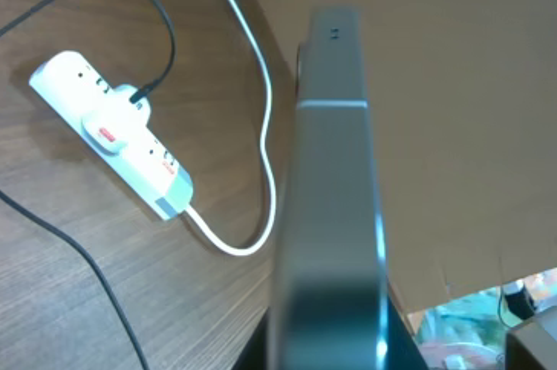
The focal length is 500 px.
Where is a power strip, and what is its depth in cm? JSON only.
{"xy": [107, 120], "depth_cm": 47.3}
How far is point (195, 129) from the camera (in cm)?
67.1
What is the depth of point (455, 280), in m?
1.00
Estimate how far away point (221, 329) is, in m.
0.57
